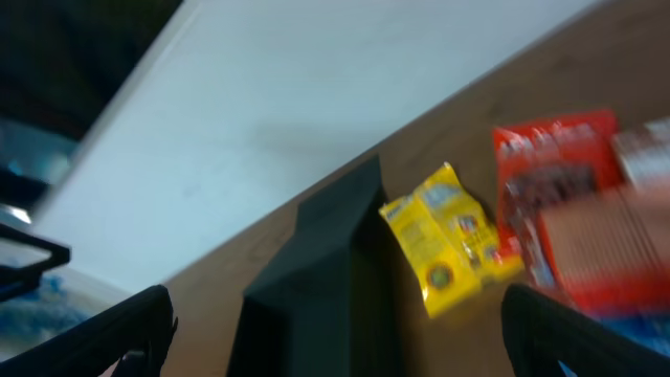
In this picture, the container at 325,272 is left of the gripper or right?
left

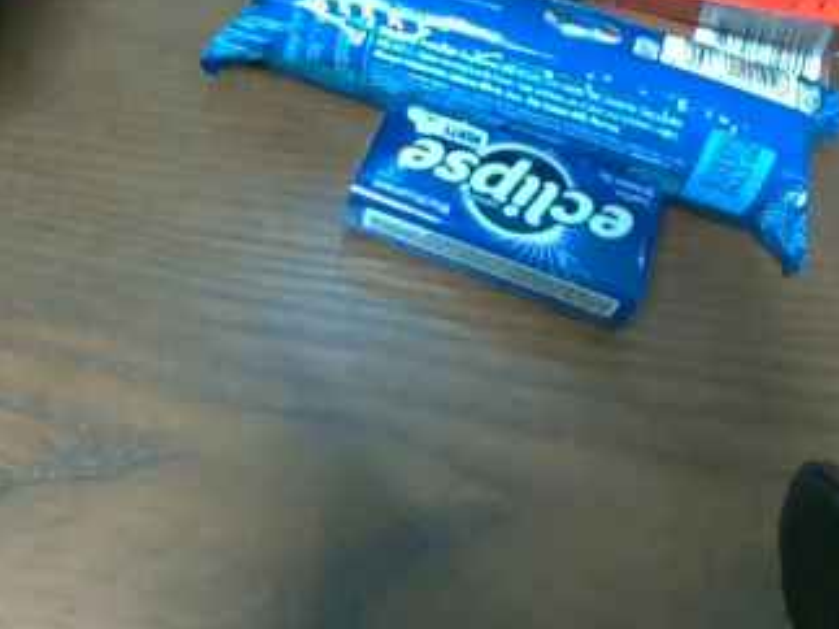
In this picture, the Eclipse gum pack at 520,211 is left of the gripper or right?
right

